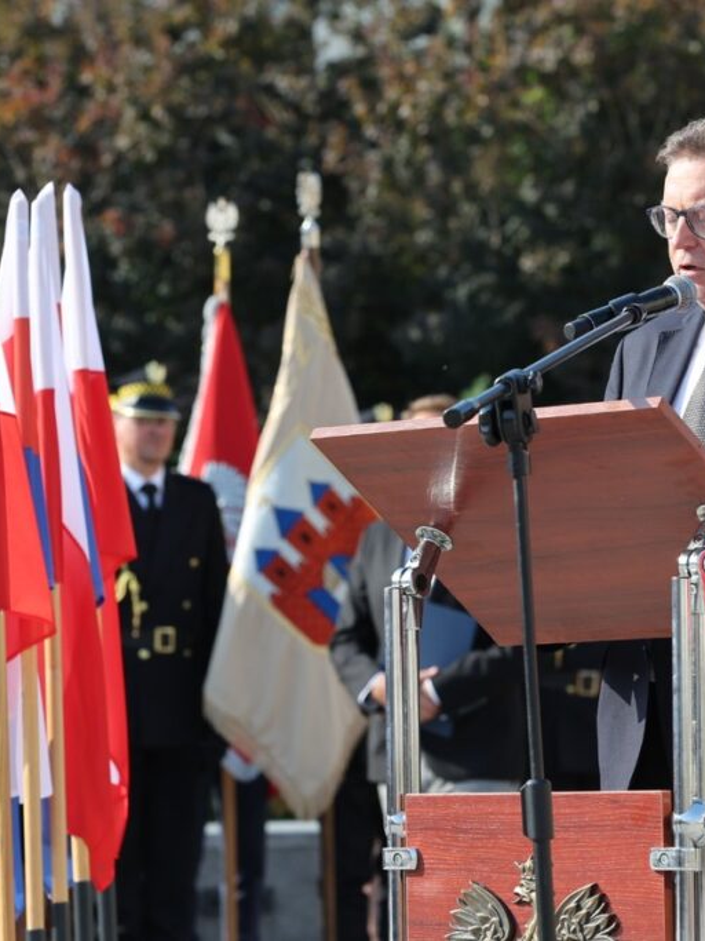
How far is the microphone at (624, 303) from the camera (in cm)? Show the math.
Opposite edges: (563, 335), (693, 284)
True size across the line of sight ~ 25.6 cm
Apparent size = sqrt((693 - 563)**2 + (335 - 284)**2) = 140 px
Focal length ~ 4220 px
Depth = focal length * true size / apparent size = 4220 * 25.6 / 140 = 771.7 cm
